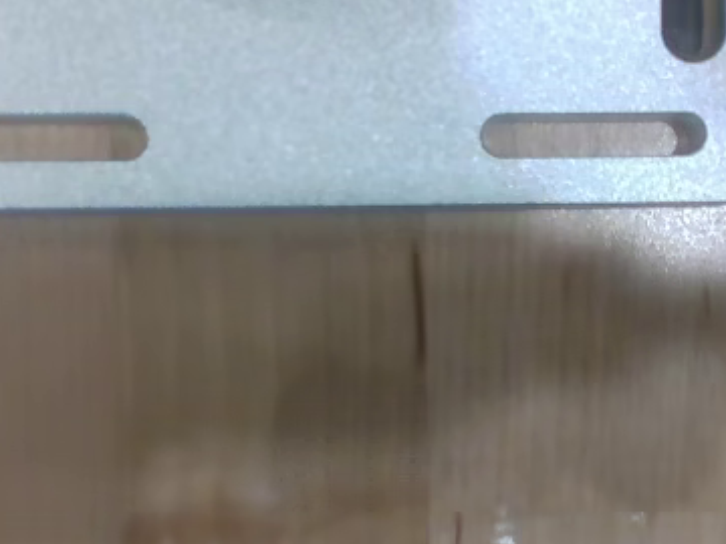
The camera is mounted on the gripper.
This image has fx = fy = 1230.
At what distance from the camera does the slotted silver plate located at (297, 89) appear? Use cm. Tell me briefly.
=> Measured from the camera, the slotted silver plate located at (297, 89) is 17.8 centimeters away.
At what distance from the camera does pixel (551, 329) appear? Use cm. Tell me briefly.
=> Measured from the camera, pixel (551, 329) is 18.2 centimeters away.
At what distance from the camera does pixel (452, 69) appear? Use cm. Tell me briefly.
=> Measured from the camera, pixel (452, 69) is 17.6 centimeters away.
